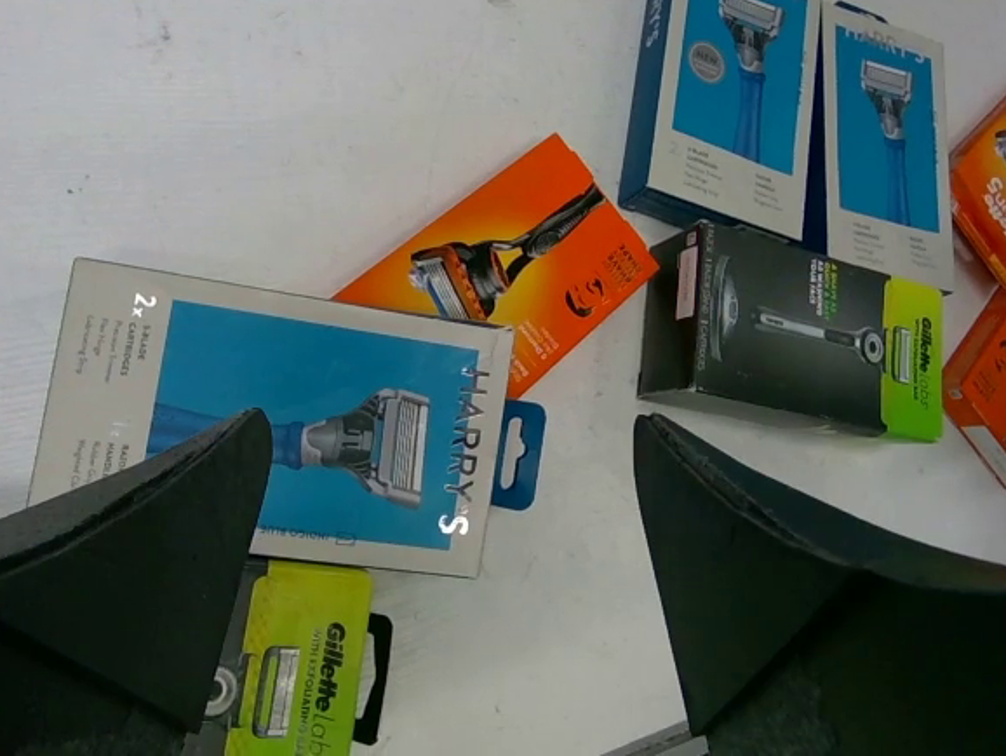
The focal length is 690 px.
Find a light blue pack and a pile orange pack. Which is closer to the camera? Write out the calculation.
Light blue pack: pixel (721, 103), depth ≈ 41.7 cm
Pile orange pack: pixel (992, 364), depth ≈ 47.4 cm
Comparison: 41.7 < 47.4
Closer: light blue pack
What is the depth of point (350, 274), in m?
0.362
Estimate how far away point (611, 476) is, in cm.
39.3
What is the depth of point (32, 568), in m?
0.069
